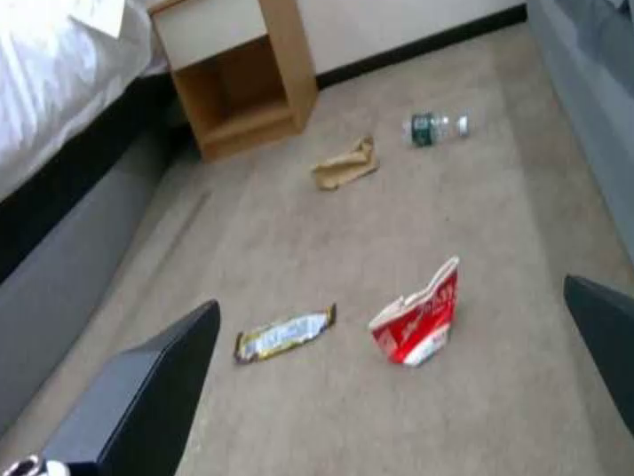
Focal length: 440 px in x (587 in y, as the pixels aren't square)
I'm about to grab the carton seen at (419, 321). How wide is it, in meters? 0.085m
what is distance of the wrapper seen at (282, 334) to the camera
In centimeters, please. 84.2cm
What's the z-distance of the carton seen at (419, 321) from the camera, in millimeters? 699mm
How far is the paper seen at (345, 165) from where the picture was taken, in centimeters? 117.8cm
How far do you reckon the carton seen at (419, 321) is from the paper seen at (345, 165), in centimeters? 56.0cm
